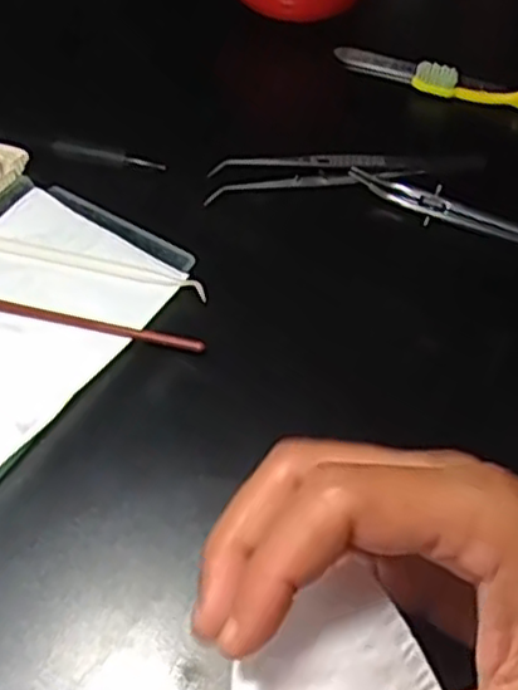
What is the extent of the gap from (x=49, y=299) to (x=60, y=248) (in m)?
0.027

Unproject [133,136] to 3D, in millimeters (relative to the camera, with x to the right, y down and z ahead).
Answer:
(-110, -185, 710)

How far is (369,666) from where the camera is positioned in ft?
0.736

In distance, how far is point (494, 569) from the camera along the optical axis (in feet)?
0.673

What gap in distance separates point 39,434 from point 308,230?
16.4 cm

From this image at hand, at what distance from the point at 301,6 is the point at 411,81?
7.8 centimetres

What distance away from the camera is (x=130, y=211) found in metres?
0.391

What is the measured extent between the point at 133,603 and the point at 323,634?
0.090 meters

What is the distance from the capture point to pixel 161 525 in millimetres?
307

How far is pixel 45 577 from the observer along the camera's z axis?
297 mm

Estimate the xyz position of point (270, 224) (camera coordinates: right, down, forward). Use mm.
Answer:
(6, -60, 399)

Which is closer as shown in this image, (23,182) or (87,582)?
(87,582)

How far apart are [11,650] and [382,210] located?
248 mm

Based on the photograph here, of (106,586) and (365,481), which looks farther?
(106,586)

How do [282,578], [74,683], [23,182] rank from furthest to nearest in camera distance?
1. [23,182]
2. [74,683]
3. [282,578]

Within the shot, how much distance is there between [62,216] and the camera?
0.382m

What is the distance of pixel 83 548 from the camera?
303mm

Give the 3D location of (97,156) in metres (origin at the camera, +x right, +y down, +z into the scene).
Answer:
(-0.080, -0.094, 0.400)

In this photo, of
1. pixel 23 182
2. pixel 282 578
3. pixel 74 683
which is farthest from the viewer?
pixel 23 182

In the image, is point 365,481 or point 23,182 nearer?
point 365,481

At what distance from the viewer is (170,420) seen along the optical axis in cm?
33.4

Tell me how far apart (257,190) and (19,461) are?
0.561 ft

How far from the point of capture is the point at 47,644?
0.284m
